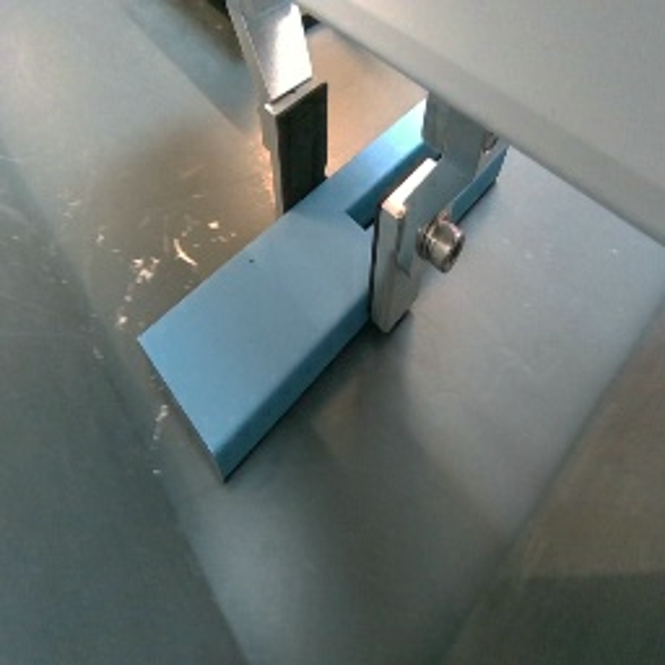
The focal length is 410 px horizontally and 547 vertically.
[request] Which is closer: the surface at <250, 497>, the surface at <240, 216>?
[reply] surface at <250, 497>
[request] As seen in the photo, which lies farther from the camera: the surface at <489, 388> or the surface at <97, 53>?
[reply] surface at <97, 53>
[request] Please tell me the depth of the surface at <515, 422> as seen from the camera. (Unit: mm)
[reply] 127
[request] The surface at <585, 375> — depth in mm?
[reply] 136
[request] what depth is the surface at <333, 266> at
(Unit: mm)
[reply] 144
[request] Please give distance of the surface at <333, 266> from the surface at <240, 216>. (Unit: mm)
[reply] 47
